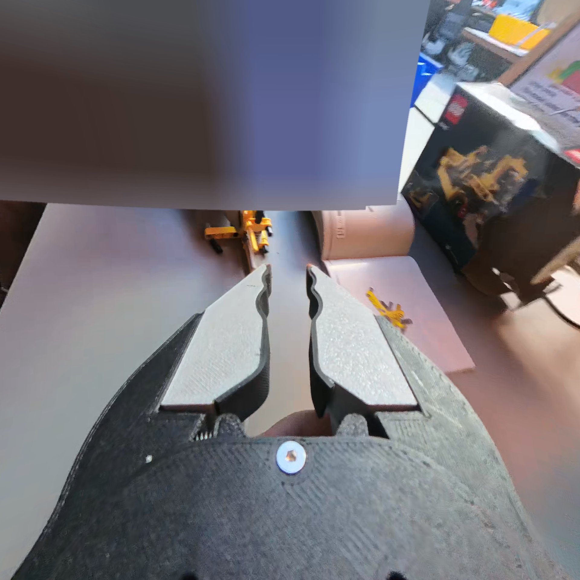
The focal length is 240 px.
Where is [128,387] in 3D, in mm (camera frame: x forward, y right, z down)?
(67, -44, 27)

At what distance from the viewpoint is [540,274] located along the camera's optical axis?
7.79 inches

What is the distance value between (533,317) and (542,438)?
125mm

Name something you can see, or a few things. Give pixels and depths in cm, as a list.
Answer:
- box (489, 194): 21.9 cm

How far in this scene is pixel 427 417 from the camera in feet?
0.200

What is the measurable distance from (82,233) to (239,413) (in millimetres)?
222

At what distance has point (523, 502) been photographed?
15.4cm

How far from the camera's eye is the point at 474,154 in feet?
0.739

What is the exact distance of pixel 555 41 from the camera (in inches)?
9.78

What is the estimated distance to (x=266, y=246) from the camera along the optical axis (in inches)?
8.79

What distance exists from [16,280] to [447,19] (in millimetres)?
5605

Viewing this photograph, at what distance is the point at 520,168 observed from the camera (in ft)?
0.632

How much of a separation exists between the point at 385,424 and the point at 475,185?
0.867ft

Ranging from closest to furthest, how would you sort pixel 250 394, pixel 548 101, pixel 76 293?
pixel 250 394, pixel 76 293, pixel 548 101

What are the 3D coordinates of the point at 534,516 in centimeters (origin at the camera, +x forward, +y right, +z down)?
(15.1, 15.2, 14.1)

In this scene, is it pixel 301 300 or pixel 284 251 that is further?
pixel 284 251

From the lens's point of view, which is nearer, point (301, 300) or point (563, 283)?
point (301, 300)

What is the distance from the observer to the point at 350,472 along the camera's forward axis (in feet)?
0.156
